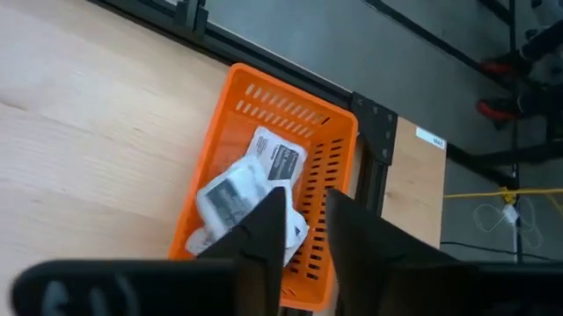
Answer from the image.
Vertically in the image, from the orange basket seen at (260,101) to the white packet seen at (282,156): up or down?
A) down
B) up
A
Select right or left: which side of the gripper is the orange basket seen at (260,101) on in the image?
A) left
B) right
A
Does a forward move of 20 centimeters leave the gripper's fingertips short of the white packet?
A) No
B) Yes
A
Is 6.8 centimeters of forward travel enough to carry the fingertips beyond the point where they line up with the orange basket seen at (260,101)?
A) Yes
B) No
B
